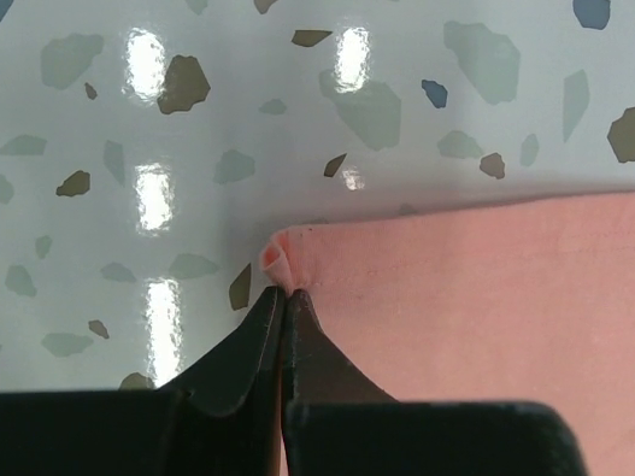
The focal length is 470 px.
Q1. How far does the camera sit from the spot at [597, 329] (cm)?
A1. Maybe 19.3 cm.

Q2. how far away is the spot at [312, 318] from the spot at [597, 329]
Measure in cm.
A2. I get 14.0 cm.

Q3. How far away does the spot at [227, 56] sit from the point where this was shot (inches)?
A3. It's roughly 5.8 in from the lens.

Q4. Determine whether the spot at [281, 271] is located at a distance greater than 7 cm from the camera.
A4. yep

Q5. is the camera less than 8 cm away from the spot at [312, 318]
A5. nope

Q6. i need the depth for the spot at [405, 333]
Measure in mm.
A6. It's 182 mm away.

